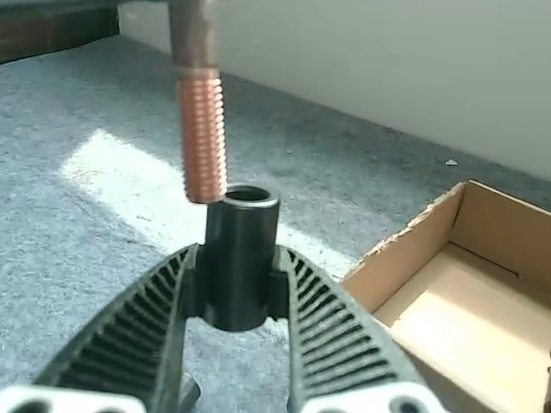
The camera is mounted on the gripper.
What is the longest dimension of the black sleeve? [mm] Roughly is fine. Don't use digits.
thirty-seven millimetres

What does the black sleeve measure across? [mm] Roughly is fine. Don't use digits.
eighteen millimetres

